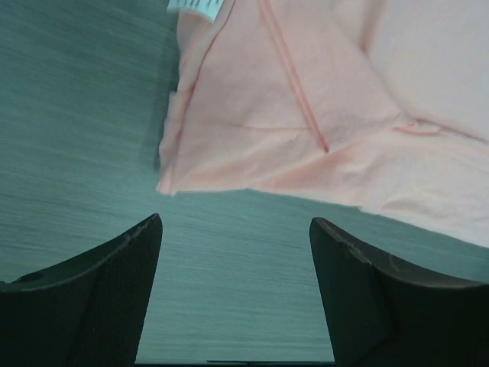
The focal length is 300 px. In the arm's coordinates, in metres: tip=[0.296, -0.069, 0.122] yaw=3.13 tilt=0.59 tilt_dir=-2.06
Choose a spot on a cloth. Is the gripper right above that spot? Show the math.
Cloth: at (286, 107)
Spot straight below the gripper: (199, 162)
Error right in the image ~ 0.075 m
Error up in the image ~ 0.043 m
Image right, in the arm's axes = (cos(yaw), sin(yaw)) = (cos(3.13), sin(3.13)) = (-1.000, 0.012)
Image up, in the arm's axes = (-sin(yaw), cos(yaw)) = (-0.012, -1.000)
Move = error right * image right + error up * image up = 0.075 * (-1.000, 0.012) + 0.043 * (-0.012, -1.000) = (-0.076, -0.042) m
Goal = tip + move = (0.296, -0.069) + (-0.076, -0.042) = (0.220, -0.111) m
Length of the move = sqrt((-0.076)**2 + (-0.042)**2) = 0.087 m
Lined up (within 0.02 m)? 0.087 >= 0.02, so no
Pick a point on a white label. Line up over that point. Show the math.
White label: at (209, 11)
Spot straight below the gripper: (199, 162)
Error right in the image ~ 0.008 m
Error up in the image ~ 0.108 m
Image right, in the arm's axes = (cos(yaw), sin(yaw)) = (cos(3.13), sin(3.13)) = (-1.000, 0.012)
Image up, in the arm's axes = (-sin(yaw), cos(yaw)) = (-0.012, -1.000)
Move = error right * image right + error up * image up = 0.008 * (-1.000, 0.012) + 0.108 * (-0.012, -1.000) = (-0.009, -0.108) m
Goal = tip + move = (0.296, -0.069) + (-0.009, -0.108) = (0.287, -0.177) m
Length of the move = sqrt((-0.009)**2 + (-0.108)**2) = 0.108 m
Lined up before the move (within 0.02 m)? 0.108 >= 0.02, so no
